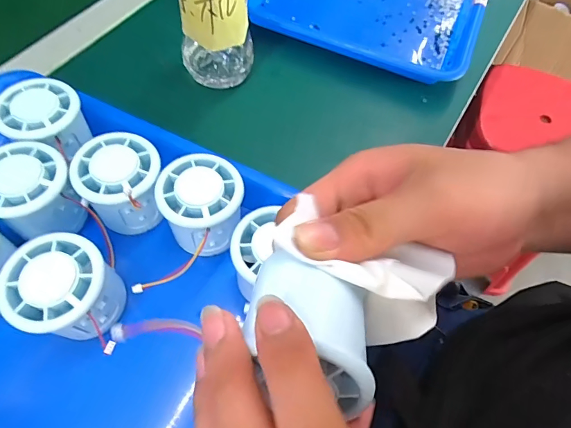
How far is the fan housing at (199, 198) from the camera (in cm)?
28.9
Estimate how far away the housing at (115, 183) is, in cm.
29.3
